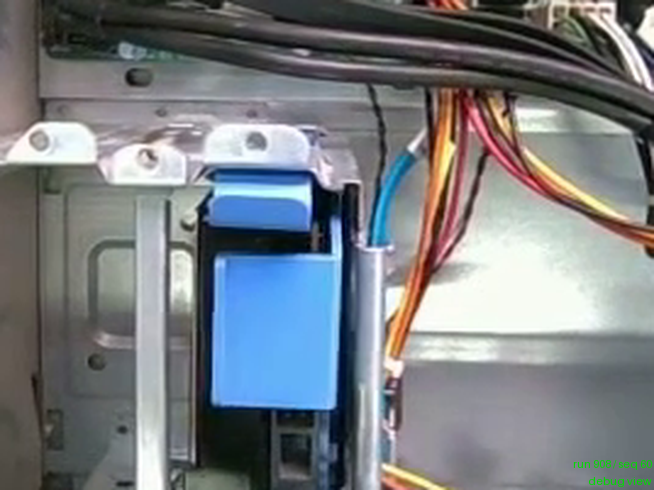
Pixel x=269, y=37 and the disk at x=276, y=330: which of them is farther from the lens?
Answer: Pixel x=269, y=37 is more distant.
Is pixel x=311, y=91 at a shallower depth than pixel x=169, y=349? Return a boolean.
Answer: False
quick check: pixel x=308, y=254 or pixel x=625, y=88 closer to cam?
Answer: The nearer one is pixel x=308, y=254.
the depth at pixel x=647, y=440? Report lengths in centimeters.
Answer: I'd estimate 33.6cm.
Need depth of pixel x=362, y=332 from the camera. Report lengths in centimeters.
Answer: 17.6cm.
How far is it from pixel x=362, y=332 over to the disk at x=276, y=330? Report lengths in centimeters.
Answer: I'd say 1.9cm.
